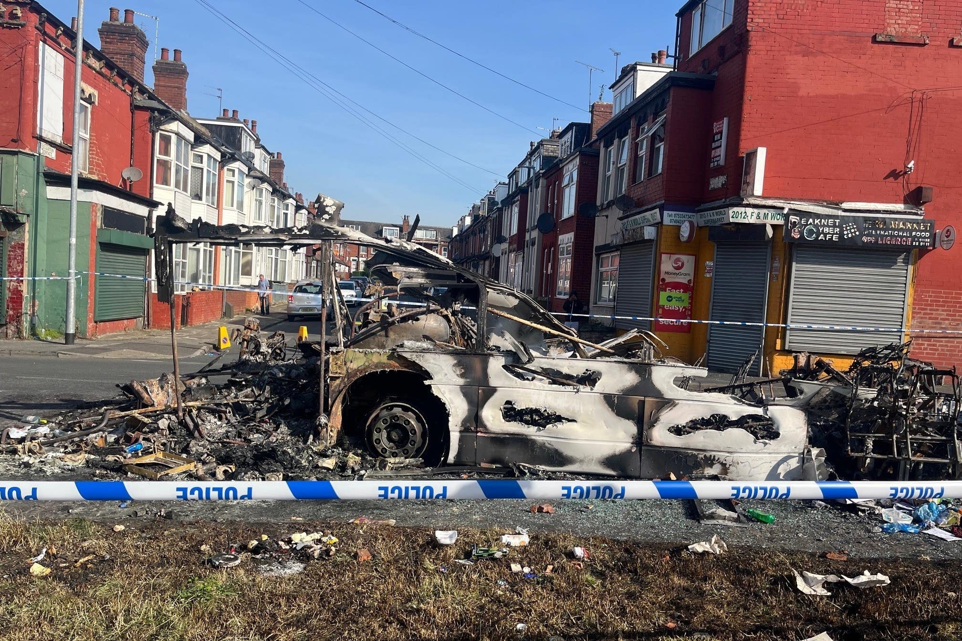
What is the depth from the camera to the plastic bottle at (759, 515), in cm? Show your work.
Edges: (746, 512), (775, 520)
Real size parallel to the image plane ≈ 23.1 cm
Apparent size = √((775 − 746)² + (520 − 512)²) = 30 px
Focal length ≈ 680 px
Depth = focal length × real size ÷ apparent size = 680 × 23.1 ÷ 30 = 523.6 cm
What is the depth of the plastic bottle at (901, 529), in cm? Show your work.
Edges: (881, 527), (921, 528)
Real size parallel to the image plane ≈ 30.2 cm
Apparent size = √((921 − 881)² + (528 − 527)²) = 40 px
Depth = focal length × real size ÷ apparent size = 680 × 30.2 ÷ 40 = 513.4 cm
